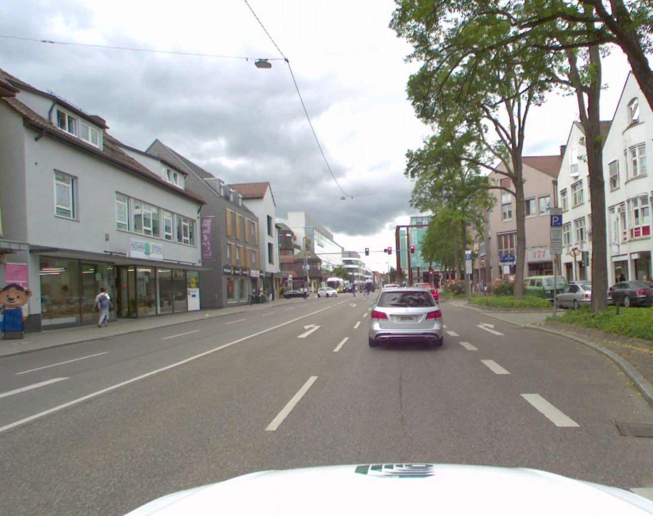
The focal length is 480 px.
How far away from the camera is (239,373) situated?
8548 mm

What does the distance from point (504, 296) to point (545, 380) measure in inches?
798

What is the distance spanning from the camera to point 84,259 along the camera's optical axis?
22971 millimetres

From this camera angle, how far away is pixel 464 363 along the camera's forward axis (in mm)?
8660

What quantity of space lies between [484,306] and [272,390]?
20.3 metres

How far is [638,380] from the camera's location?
6289mm

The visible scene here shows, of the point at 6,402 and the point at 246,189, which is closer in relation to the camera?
the point at 6,402

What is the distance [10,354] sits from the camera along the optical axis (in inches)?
554

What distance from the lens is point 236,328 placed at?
18766 millimetres

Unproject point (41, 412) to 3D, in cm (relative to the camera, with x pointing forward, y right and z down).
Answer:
(635, -347, 191)

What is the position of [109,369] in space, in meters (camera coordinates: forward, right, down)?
(9.85, -4.13, 2.16)

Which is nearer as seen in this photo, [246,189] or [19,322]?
[19,322]

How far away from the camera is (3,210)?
20.0 m

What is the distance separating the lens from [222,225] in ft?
136

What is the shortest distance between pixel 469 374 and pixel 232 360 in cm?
500

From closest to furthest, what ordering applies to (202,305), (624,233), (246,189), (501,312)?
(501,312)
(624,233)
(202,305)
(246,189)

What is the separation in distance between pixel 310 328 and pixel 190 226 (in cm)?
2173

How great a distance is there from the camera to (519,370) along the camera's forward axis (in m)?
7.85

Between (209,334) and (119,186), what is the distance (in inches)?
525

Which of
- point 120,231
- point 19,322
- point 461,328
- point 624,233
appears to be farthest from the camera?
point 624,233

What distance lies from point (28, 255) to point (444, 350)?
55.1ft

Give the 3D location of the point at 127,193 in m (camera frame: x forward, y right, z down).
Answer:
(27.27, -10.29, -3.29)

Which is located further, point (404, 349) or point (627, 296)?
point (627, 296)
